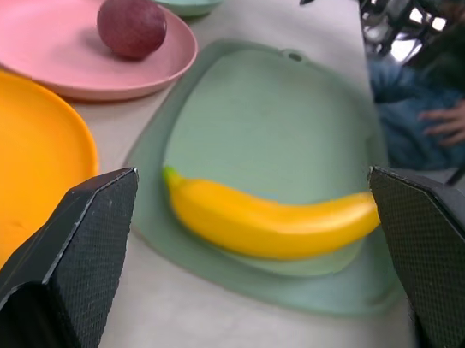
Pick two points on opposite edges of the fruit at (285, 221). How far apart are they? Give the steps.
Actual size ≈ 12.8 cm
Opposite edges: (172, 207), (370, 232)
Size in the image = √((370 − 172)² + (232 − 207)²) = 200 px
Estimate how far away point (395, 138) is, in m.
0.867
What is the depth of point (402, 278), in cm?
8.4
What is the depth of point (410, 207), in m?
0.079
